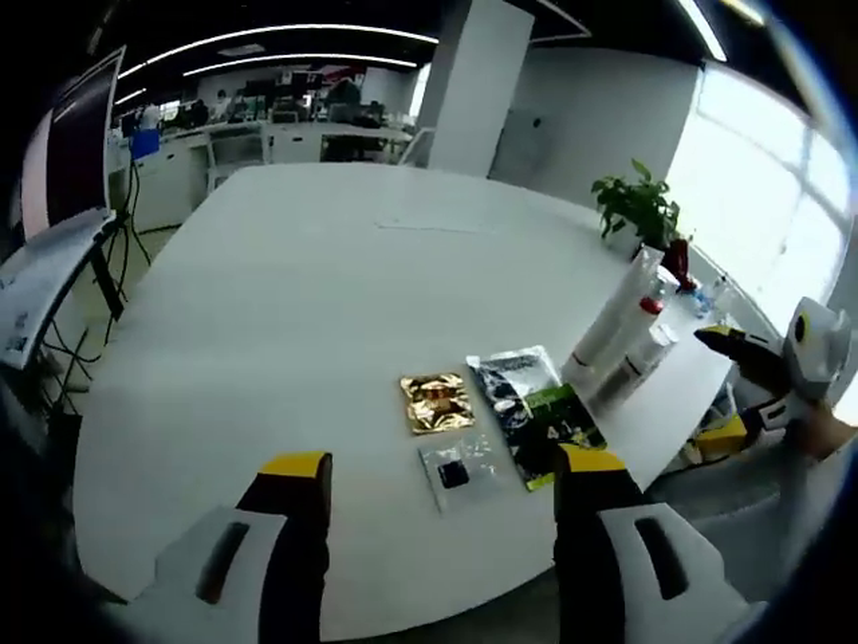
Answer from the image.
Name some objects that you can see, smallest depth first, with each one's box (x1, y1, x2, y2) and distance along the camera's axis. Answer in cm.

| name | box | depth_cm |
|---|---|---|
| clear plastic bag | [418, 428, 501, 514] | 21.7 |
| white bottle | [587, 325, 678, 415] | 22.7 |
| gold foil packet | [400, 373, 475, 435] | 26.3 |
| black green packet | [467, 346, 605, 491] | 27.3 |
| green potted plant | [591, 160, 680, 256] | 74.4 |
| office chair | [206, 125, 265, 195] | 122.1 |

